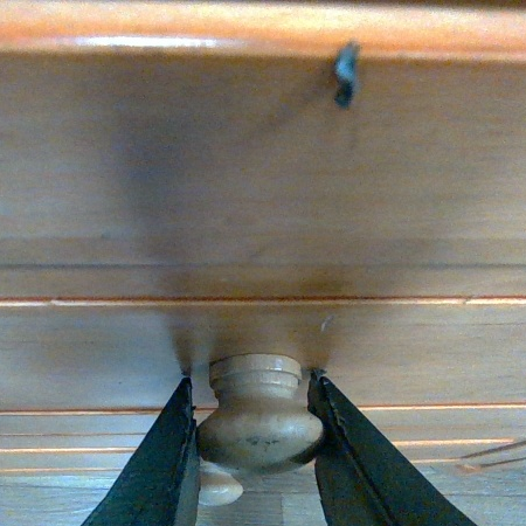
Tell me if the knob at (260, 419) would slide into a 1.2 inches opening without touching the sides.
yep
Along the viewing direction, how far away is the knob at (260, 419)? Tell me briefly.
Seen from the camera, the knob at (260, 419) lies at a depth of 3.0 inches.
